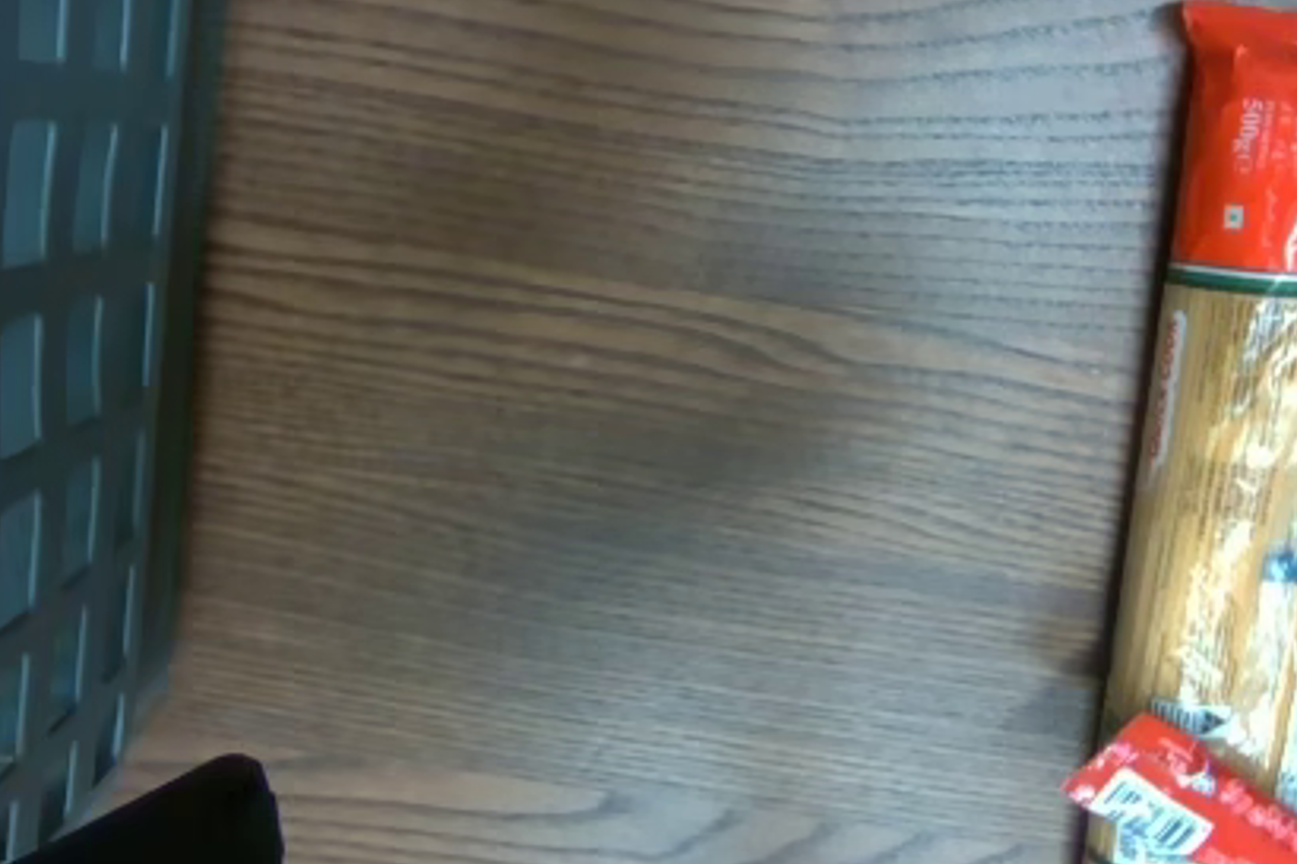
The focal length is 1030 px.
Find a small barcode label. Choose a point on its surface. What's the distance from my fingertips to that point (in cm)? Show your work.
Where the fingertips would meet: pixel (795, 816), depth ≈ 9.5 cm
Small barcode label: pixel (1149, 814), depth ≈ 30.1 cm
Forward = object depth − fingertip depth = 30.1 − 9.5 = 20.6 cm
Right of the fingertips ≈ 10.2 cm
Down from the fingertips ≈ 7.3 cm
Distance = √(forward² + right² + down²) = √(20.6² + 10.2² + 7.3²) = 24.1 cm
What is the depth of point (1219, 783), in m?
0.293
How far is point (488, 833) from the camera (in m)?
0.330
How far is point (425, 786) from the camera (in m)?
0.326
